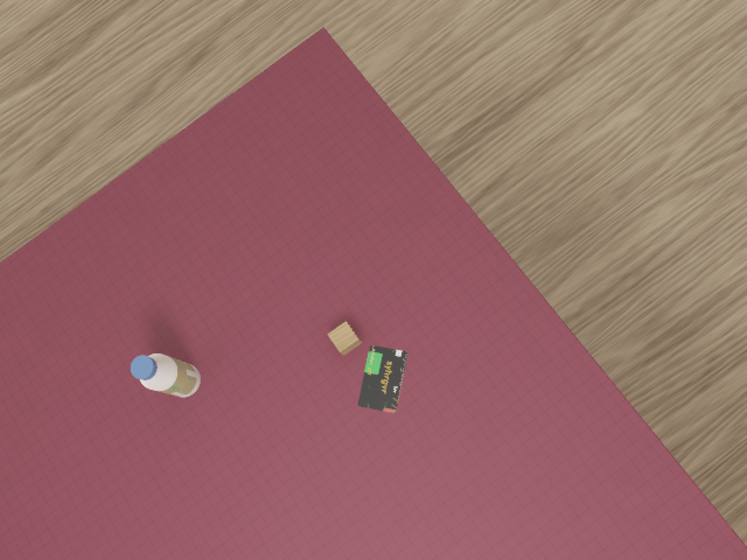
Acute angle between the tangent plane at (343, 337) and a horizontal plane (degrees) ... 0
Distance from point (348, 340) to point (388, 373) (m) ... 0.073
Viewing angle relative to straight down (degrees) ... 16
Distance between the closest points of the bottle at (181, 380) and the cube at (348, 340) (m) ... 0.196
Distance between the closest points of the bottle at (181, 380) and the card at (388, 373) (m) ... 0.229
